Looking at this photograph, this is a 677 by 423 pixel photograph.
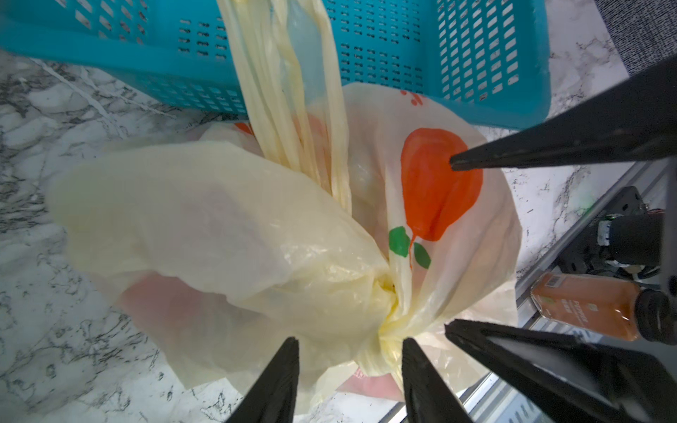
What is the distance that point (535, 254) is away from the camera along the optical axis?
1.017ft

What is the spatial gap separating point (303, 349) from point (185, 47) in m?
0.256

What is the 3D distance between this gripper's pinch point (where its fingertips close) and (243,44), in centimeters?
12.8

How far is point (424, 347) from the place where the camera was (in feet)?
0.595

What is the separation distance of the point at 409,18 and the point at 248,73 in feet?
0.892

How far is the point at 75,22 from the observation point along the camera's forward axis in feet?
0.461

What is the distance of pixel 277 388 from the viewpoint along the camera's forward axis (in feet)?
0.222

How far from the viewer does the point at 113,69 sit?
123mm

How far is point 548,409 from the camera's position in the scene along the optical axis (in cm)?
7.0

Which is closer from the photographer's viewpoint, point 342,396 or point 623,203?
point 342,396

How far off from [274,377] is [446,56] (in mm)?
317

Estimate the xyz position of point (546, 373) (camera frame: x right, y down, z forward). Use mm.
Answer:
(63, 47, 74)

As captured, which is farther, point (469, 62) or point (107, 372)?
point (469, 62)

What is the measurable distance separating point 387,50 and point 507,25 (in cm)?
11.6

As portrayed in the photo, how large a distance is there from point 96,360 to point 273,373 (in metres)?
0.200

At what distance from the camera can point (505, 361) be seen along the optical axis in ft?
0.259

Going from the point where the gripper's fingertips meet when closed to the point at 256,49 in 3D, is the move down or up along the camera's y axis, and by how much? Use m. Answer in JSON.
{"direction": "up", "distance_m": 0.119}

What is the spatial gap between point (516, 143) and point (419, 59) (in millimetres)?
257

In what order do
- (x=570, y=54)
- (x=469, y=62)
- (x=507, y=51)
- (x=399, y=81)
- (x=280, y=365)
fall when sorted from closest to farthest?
(x=280, y=365)
(x=507, y=51)
(x=469, y=62)
(x=399, y=81)
(x=570, y=54)

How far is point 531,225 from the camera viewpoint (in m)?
0.312

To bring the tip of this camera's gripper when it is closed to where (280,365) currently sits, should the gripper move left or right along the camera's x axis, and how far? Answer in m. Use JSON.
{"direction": "left", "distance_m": 0.021}

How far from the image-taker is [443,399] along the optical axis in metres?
0.064

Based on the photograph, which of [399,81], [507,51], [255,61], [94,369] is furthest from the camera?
[399,81]

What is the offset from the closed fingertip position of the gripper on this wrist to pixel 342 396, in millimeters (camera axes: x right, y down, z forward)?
(-4, 111, 130)

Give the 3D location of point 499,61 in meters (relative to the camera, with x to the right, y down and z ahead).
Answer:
(0.138, -0.131, 0.214)

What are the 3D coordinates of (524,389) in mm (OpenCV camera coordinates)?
(56, 51, 74)

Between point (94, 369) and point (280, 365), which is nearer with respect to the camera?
point (280, 365)
